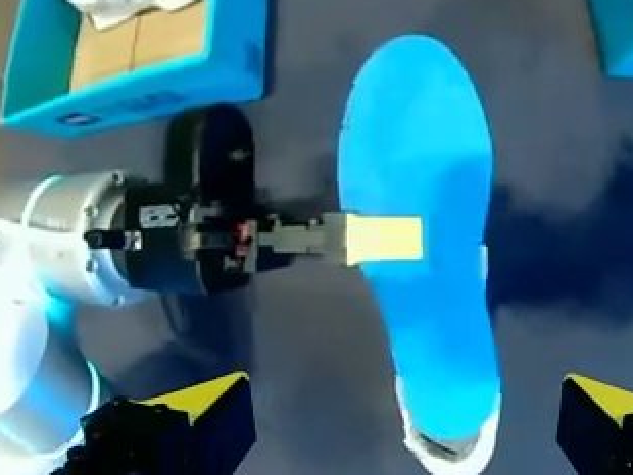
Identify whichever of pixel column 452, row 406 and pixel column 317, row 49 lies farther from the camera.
pixel column 317, row 49
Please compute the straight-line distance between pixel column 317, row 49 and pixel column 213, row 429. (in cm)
47.9 centimeters
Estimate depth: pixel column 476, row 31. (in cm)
43.1 centimeters
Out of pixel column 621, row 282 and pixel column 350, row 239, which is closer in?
pixel column 350, row 239
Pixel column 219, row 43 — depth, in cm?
38.6 centimeters
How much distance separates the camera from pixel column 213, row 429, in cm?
8.9 centimeters
